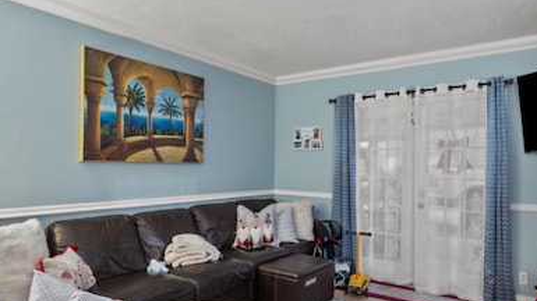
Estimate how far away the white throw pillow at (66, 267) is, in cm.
233.0
